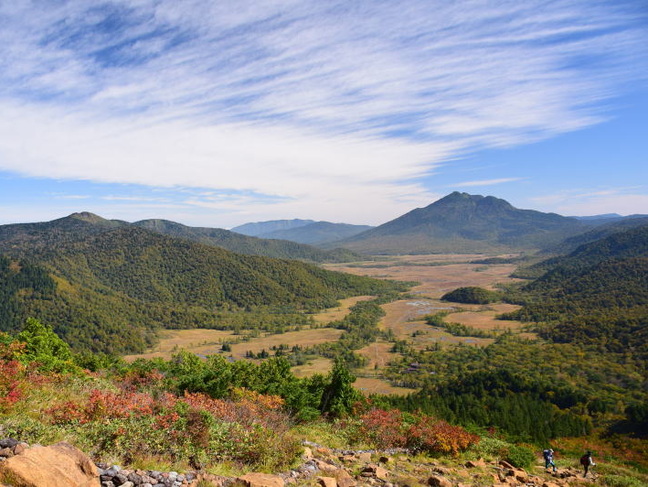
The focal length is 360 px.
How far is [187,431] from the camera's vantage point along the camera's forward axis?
12305 millimetres

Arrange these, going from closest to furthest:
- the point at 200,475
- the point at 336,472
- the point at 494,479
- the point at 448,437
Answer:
1. the point at 200,475
2. the point at 336,472
3. the point at 494,479
4. the point at 448,437

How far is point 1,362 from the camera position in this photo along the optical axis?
13.6 m

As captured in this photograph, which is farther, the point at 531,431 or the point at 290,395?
the point at 531,431

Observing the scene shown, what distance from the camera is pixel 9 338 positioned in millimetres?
25135

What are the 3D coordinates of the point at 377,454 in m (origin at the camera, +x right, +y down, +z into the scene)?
(2.65, 10.52, 17.95)

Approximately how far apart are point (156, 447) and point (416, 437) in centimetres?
1562

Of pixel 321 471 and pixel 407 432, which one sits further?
pixel 407 432

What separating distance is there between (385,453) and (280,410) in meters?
9.31

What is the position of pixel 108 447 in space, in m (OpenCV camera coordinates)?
(-6.43, 6.07, 10.47)

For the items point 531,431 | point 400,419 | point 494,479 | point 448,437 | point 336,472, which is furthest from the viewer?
point 531,431

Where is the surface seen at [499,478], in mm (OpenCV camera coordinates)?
(7927, 10659, 16536)

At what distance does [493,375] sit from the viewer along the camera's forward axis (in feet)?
237

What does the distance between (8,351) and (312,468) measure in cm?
1627

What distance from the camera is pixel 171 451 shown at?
11.3 meters

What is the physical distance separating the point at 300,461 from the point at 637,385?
3653 inches

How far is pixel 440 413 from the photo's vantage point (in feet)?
160

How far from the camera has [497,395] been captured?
64.7m

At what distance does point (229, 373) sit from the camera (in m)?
26.8

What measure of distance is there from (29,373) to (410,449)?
67.5ft

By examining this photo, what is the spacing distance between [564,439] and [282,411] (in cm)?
3851

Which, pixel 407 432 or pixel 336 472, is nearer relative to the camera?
pixel 336 472

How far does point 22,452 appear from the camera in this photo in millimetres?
7946
